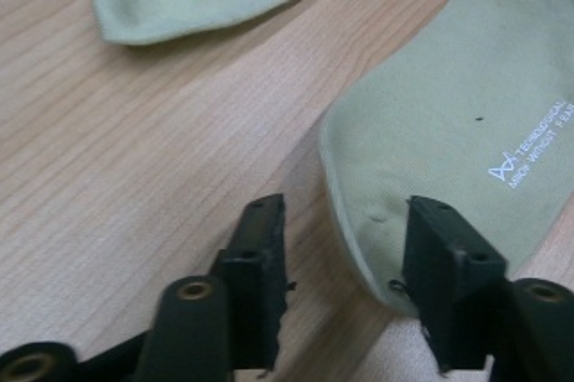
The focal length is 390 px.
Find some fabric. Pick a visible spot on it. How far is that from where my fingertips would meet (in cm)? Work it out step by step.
Where the fingertips would meet: pixel (343, 241), depth: about 11.4 cm
Fabric: pixel (470, 126), depth: about 13.5 cm
Ahead = object depth - fingertip depth = 13.5 - 11.4 = 2.1 cm
Right of the fingertips: about 4.6 cm
Down from the fingertips: about -3.8 cm
Total distance = sqrt(ahead^2 + right^2 + down^2) = sqrt(2.1^2 + 4.6^2 + (-3.8)^2) = 6.3 cm
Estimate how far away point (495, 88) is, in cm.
14.1
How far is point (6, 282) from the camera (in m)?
0.105
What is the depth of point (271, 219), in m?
0.087
